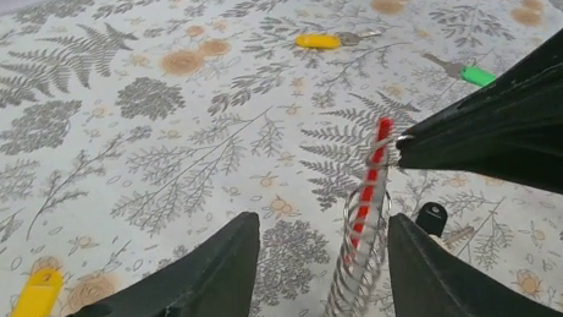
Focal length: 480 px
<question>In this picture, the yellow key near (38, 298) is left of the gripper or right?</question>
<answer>Left, judging by the image.</answer>
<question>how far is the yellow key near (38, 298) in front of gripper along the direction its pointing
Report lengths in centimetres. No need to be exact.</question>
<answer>Something like 4 centimetres.</answer>
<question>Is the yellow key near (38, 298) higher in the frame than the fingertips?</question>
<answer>No.</answer>
